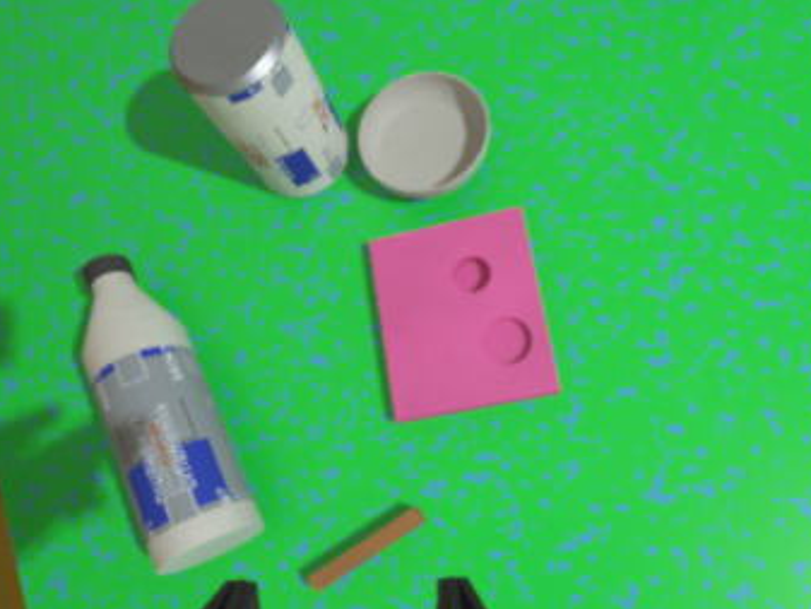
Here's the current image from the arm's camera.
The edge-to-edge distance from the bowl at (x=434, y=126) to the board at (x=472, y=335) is 0.018 m.
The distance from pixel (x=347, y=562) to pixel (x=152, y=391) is 0.148 m.
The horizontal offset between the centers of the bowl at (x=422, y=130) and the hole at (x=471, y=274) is 0.096 m.
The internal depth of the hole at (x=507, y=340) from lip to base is 0.006 m.
